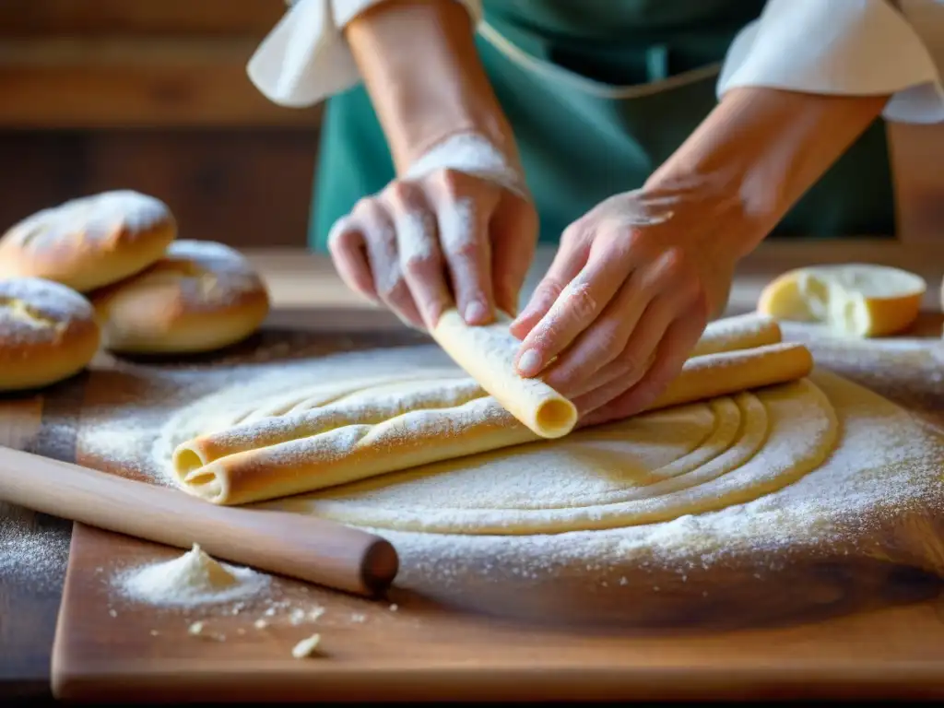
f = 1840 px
At full length, the golden baked bread at <184, 303> measures close to 0.12 m.
The depth of the dough log at <418, 429> is 1.11 m.
End to end, the dough log at <418, 429> spans about 0.39 m.
The depth at the golden baked bread at <184, 303> is 1.33 m.
